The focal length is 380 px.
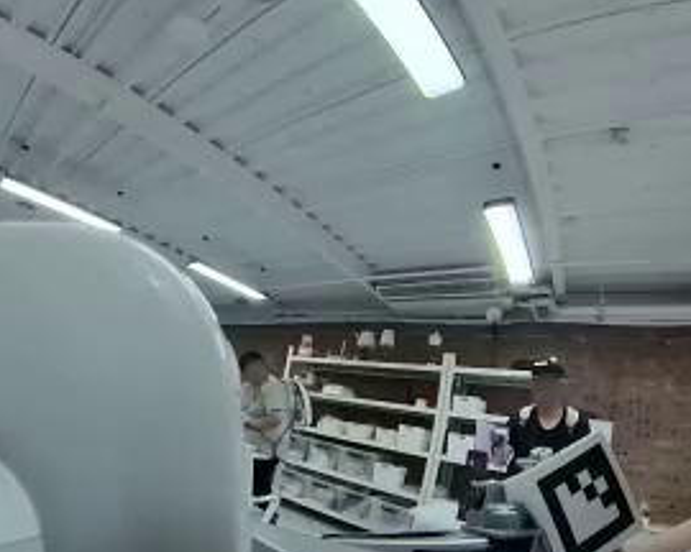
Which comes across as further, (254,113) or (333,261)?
(333,261)

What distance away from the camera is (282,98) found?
2.394 metres

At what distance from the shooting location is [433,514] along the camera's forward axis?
172.6 cm

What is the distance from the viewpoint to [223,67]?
7.011ft

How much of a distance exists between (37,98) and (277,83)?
5.813ft

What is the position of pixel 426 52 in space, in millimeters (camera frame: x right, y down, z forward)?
(385, -908, 1631)

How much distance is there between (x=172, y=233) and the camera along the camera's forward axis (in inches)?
168.61

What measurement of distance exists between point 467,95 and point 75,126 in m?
2.730

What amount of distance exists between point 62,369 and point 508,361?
178.40 inches

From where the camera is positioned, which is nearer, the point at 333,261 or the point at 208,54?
the point at 208,54

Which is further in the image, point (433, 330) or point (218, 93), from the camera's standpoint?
point (433, 330)

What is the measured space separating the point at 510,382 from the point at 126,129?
163.39 inches

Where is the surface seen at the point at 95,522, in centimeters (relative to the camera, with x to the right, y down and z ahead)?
(-3.8, 4.2, 4.7)

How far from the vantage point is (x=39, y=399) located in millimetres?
47

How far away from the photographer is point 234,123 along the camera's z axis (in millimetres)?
2606

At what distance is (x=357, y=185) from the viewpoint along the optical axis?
10.743 ft

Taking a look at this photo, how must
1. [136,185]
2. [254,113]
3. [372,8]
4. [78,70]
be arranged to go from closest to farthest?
1. [372,8]
2. [78,70]
3. [254,113]
4. [136,185]

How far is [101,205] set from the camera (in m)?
3.701

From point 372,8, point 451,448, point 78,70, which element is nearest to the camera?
point 372,8

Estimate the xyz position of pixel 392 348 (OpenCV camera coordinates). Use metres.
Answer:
(0.553, 0.811, 4.618)

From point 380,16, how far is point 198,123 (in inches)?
63.60

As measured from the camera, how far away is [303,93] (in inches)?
93.19

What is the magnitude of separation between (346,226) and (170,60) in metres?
2.279
